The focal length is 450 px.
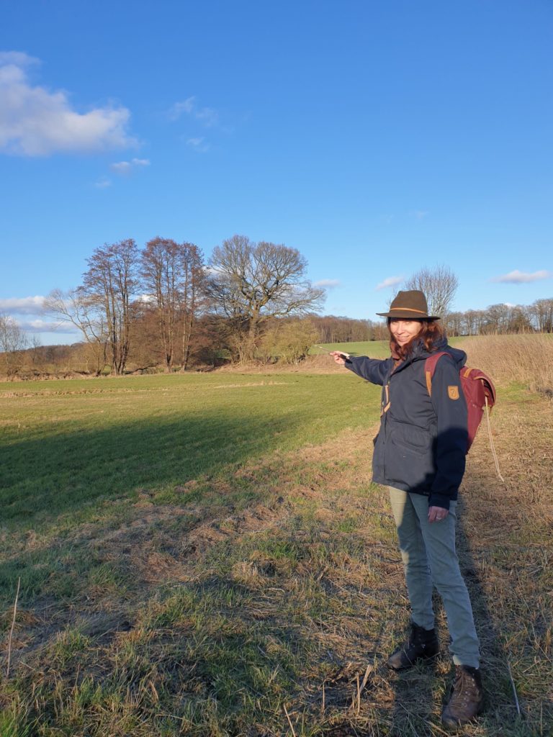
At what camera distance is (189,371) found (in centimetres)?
5266

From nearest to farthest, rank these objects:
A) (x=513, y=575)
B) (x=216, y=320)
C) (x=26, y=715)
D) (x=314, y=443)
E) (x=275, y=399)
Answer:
1. (x=26, y=715)
2. (x=513, y=575)
3. (x=314, y=443)
4. (x=275, y=399)
5. (x=216, y=320)

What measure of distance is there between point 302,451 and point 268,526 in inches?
202

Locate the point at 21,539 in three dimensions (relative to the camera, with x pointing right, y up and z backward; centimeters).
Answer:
(-323, -216, -573)

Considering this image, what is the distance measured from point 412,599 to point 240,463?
6.79 metres

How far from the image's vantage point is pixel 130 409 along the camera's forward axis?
20328mm

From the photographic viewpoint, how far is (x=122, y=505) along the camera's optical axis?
6867 mm

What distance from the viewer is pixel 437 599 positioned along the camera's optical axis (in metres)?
3.53

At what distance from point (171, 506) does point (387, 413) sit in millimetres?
4808

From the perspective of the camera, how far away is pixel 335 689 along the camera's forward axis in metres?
2.48

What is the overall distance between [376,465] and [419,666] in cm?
117

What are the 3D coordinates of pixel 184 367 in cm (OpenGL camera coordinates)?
(-1073, 13, -5291)

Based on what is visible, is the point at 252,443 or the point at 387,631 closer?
the point at 387,631

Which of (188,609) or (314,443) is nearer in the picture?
(188,609)

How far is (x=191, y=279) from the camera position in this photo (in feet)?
170

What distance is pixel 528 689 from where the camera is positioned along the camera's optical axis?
7.83 ft

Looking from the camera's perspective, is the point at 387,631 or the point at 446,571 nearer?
the point at 446,571

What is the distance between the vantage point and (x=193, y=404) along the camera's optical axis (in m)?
21.5

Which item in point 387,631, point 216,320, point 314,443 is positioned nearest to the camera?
point 387,631

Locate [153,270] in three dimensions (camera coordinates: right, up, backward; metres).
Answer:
(-13.92, 11.06, -51.31)

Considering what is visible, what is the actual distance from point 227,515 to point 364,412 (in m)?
11.6

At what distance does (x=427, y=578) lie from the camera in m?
2.83

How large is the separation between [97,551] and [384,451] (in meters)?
3.51
